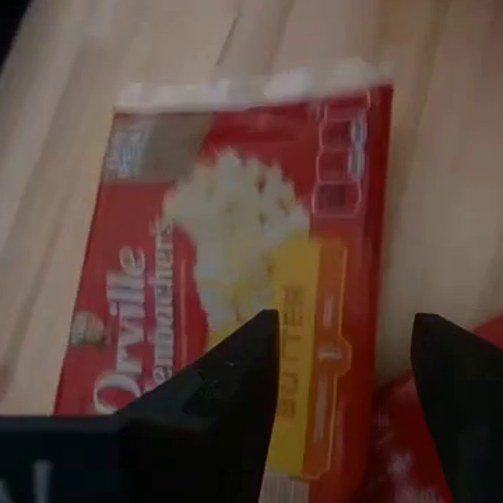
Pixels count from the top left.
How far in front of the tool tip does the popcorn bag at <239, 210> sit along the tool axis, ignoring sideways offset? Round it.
About 0.03 m

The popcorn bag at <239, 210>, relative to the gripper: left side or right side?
Left

